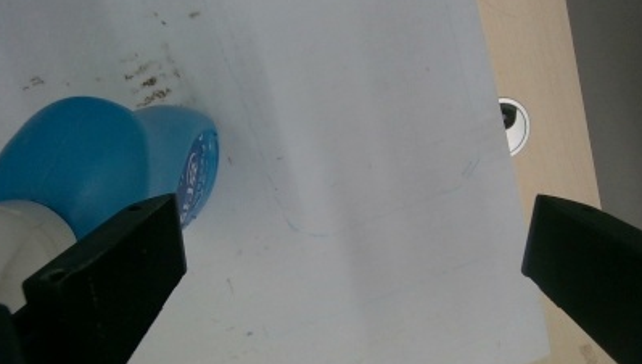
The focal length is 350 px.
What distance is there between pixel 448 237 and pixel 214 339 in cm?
22.3

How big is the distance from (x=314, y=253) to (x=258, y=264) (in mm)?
49

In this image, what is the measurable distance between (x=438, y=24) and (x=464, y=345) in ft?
0.938

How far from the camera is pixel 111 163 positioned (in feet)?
0.403

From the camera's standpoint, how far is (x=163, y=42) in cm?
26.1

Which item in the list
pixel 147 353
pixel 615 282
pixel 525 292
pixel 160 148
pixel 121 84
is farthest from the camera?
pixel 525 292

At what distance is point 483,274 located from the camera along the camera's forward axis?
1.040 ft

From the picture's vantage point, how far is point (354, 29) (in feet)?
0.899

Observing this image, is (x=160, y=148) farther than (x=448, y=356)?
No

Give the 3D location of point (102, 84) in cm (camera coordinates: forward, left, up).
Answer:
(26.2, 16.5, 7.3)

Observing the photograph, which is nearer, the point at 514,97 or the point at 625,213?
the point at 514,97

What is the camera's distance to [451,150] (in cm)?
29.7

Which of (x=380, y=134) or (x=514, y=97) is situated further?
(x=514, y=97)

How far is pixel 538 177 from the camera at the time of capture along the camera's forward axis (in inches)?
12.81

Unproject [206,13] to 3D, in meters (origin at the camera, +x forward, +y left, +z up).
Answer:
(0.261, 0.086, 0.126)

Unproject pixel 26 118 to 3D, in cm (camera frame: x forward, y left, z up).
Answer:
(26.0, 22.1, 4.8)

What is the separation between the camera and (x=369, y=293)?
0.309m

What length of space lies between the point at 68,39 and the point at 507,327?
441mm

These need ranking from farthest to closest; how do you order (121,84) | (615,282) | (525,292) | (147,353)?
(525,292), (147,353), (121,84), (615,282)

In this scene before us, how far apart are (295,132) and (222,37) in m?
0.090

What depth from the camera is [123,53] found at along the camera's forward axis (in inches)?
10.23

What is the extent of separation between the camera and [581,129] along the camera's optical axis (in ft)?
1.064

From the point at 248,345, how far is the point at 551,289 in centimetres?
27.6
